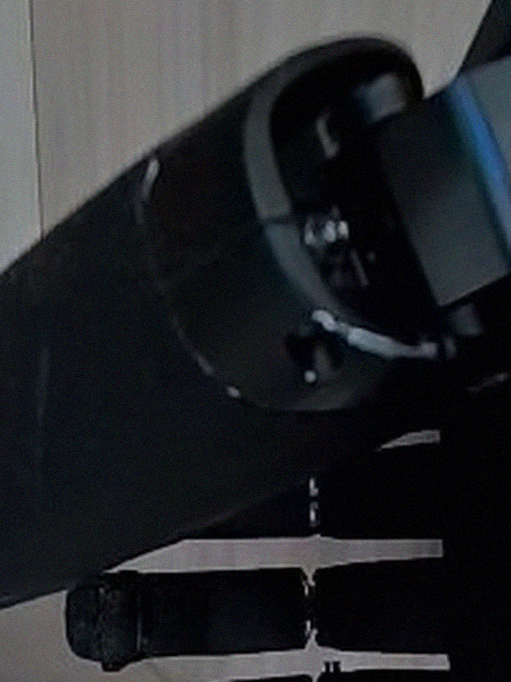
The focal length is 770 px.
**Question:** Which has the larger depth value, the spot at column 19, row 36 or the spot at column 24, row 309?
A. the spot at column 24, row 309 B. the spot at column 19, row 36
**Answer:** B. the spot at column 19, row 36

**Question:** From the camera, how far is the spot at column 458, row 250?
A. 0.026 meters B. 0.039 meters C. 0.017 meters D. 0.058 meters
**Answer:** D. 0.058 meters

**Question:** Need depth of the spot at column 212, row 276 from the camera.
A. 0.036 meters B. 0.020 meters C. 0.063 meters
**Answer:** C. 0.063 meters

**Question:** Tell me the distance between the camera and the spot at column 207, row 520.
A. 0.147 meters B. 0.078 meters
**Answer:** B. 0.078 meters

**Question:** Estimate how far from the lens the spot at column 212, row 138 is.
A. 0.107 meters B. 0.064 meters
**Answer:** B. 0.064 meters

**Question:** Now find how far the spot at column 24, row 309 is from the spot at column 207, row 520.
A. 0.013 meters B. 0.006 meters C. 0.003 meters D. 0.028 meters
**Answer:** D. 0.028 meters

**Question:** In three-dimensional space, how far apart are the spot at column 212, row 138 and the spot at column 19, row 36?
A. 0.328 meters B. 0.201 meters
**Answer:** A. 0.328 meters

